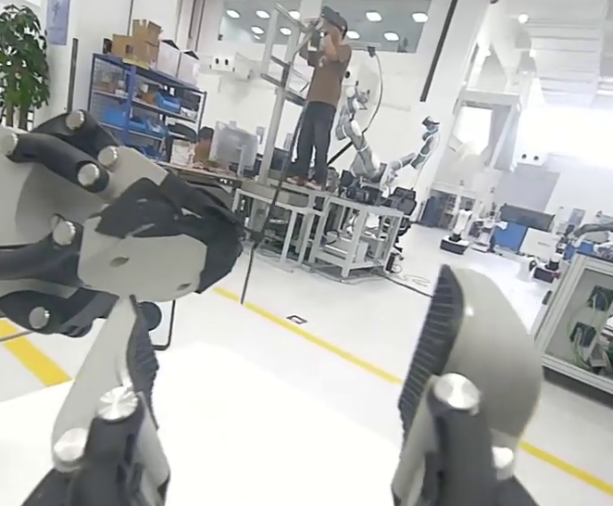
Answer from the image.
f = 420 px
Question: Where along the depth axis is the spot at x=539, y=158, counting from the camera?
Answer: 6.540 meters

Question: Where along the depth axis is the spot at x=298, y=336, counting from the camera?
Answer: 2.637 meters

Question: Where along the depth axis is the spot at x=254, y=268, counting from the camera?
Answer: 3.891 meters

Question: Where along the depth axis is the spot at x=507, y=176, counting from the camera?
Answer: 6.609 meters

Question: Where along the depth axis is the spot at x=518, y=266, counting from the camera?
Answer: 6.430 meters

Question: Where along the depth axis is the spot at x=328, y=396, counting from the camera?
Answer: 2.031 meters

